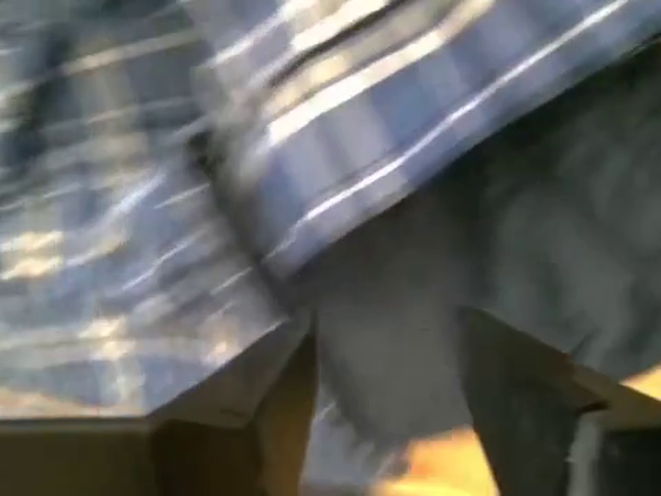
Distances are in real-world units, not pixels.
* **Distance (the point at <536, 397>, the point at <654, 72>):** 14.5 cm
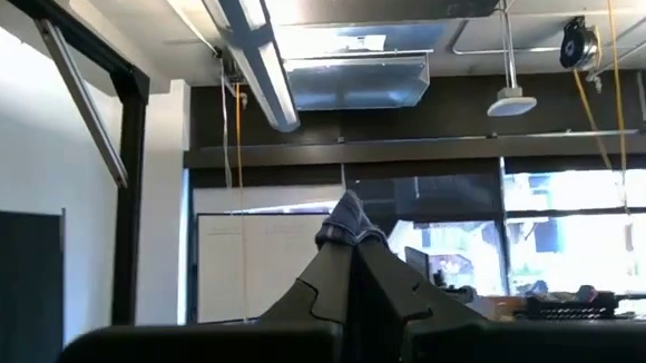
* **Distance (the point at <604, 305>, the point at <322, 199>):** 217.0 cm
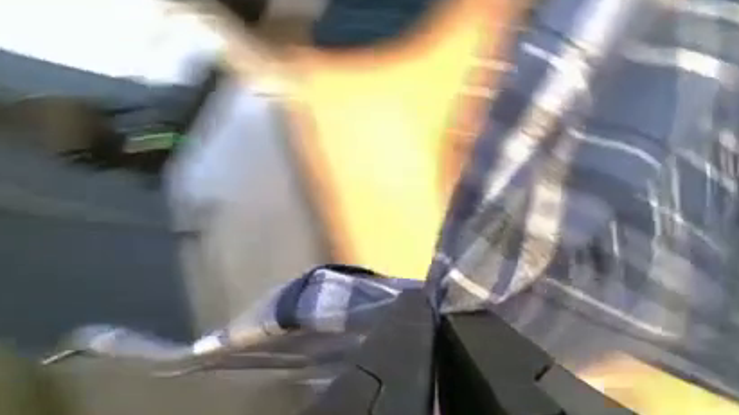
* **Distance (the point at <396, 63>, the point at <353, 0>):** 7.6 cm
